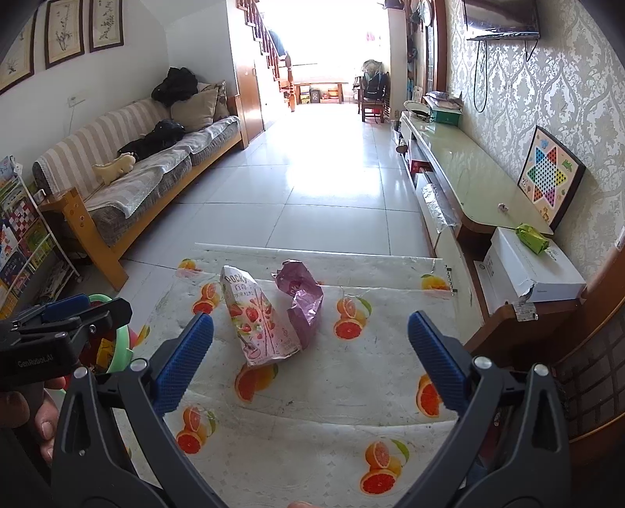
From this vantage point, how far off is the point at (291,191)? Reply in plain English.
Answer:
Roughly 152.4 cm.
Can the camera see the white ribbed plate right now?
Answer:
No
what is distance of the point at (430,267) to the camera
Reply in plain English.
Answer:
Maybe 40.5 cm.
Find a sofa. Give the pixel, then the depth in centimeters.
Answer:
(149,172), 111.3 cm
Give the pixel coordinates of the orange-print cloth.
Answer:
(352,391)
